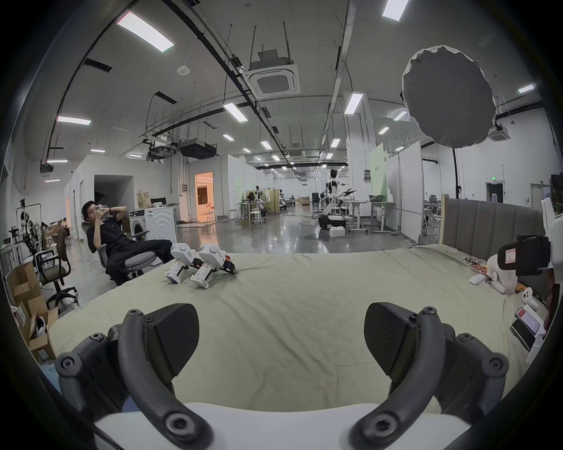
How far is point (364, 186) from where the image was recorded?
5.297m

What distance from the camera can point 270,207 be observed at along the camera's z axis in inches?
280.26

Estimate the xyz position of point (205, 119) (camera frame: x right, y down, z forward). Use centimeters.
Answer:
(-320.5, -445.4, 556.7)

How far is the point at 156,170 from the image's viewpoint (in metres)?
5.701

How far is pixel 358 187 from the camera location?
5.376 m

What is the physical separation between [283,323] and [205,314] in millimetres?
251

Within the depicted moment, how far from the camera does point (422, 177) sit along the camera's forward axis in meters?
1.938

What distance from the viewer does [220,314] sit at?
1.495 feet

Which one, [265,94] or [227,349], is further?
[265,94]

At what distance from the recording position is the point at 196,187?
6.769 meters

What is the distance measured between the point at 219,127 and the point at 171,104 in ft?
8.222

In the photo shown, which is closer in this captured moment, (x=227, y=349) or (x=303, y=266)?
(x=227, y=349)

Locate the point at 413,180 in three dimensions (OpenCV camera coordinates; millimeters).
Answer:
(2318, -798, 2264)

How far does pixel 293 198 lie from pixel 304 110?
383.5cm

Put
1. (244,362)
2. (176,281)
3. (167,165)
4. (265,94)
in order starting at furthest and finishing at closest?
1. (167,165)
2. (265,94)
3. (176,281)
4. (244,362)

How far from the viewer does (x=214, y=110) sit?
386.8cm

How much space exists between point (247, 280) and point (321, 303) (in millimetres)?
344

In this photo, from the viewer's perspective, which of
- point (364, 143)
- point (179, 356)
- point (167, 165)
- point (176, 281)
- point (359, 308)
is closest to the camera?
point (179, 356)

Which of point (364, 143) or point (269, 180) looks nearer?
point (364, 143)

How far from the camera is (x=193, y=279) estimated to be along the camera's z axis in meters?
0.608

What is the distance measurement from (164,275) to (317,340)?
79.8 cm

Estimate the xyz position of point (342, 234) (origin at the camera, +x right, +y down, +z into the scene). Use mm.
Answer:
(1261, 196, 3319)

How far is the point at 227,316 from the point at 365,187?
5972mm
